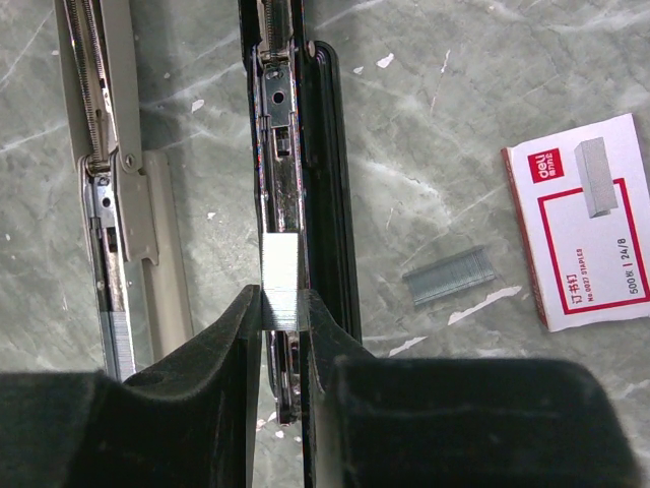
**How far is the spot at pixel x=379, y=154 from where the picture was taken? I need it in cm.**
17.7 centimeters, roughly.

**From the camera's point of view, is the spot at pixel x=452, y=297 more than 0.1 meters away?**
yep

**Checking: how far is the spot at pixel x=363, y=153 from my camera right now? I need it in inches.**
Somewhere near 7.0 inches.

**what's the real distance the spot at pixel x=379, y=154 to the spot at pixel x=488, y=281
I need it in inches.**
Just about 2.6 inches.

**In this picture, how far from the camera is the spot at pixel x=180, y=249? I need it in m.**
Its depth is about 0.201 meters.

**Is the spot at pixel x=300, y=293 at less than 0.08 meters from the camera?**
nope

